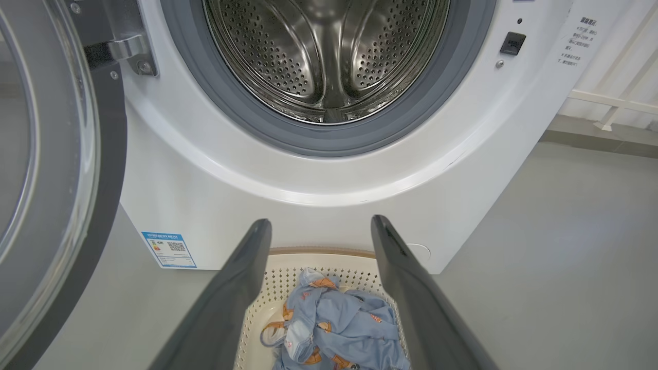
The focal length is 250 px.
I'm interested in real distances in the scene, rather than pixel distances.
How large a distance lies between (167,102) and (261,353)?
381mm

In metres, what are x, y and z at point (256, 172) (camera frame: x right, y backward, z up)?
(-0.097, -0.359, 0.012)

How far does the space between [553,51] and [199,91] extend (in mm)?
385

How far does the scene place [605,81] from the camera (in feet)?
3.542

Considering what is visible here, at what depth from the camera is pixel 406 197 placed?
0.384 metres

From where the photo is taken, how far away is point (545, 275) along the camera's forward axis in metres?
0.585

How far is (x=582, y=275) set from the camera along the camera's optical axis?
59.4cm

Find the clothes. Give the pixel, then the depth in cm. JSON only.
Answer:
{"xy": [339, 329], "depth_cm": 35.6}

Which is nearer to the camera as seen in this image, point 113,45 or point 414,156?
point 113,45

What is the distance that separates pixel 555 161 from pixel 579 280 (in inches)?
25.48

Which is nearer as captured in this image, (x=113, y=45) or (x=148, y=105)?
(x=113, y=45)

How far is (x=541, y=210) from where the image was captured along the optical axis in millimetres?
773

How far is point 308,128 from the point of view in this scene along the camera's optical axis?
1.128 ft

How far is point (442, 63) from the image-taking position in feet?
0.934

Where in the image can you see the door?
(56, 170)

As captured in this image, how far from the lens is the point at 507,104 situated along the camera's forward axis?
0.299 meters

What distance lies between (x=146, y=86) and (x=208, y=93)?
66mm

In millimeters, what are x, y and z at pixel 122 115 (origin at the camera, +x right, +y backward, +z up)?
(-193, -237, 62)

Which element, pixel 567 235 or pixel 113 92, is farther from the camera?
pixel 567 235
